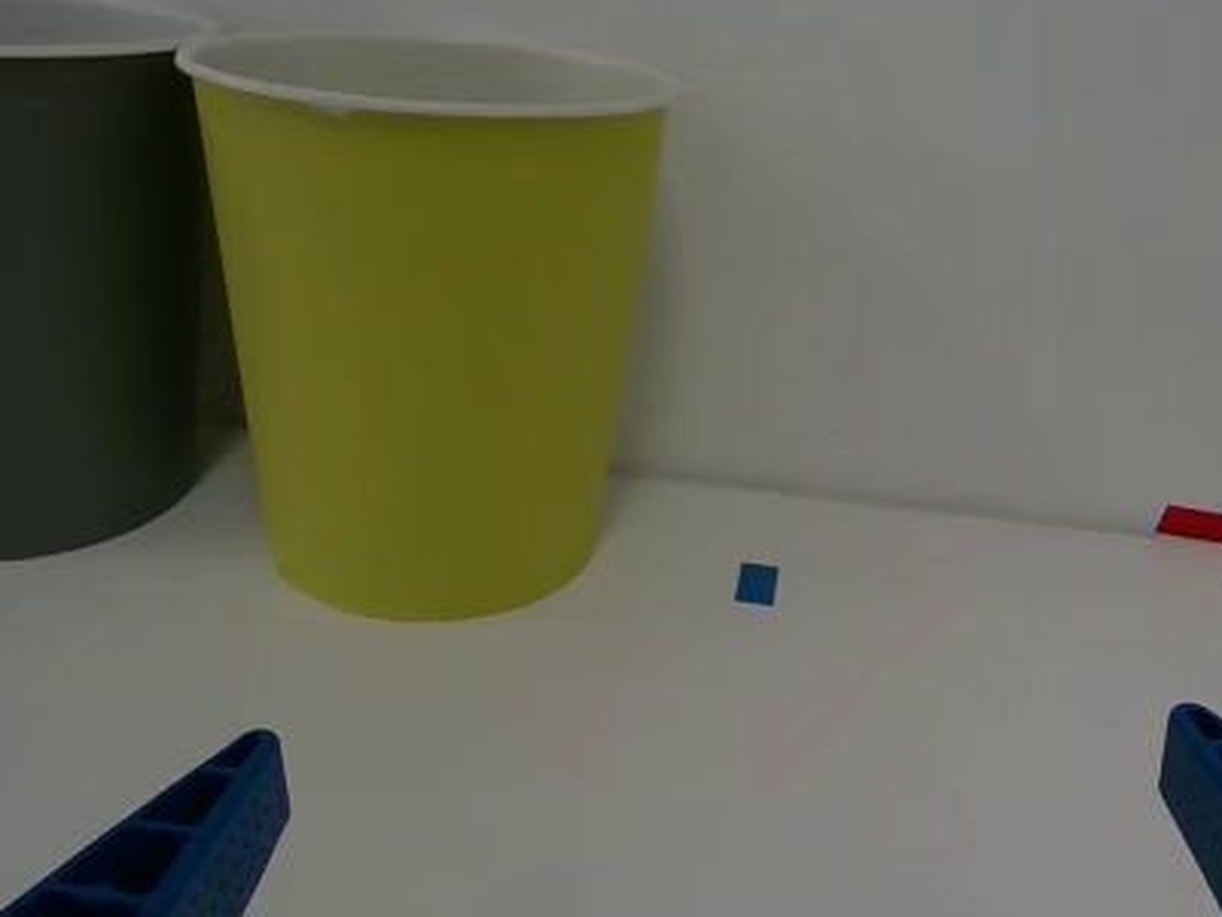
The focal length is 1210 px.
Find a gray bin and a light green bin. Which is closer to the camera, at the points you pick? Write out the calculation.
Gray bin: pixel (80, 281), depth ≈ 51.3 cm
Light green bin: pixel (428, 327), depth ≈ 46.5 cm
Compare the depths: 46.5 < 51.3
Closer: light green bin
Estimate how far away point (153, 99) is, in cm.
50.9
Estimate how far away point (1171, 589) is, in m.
0.589
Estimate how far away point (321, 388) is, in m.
0.486
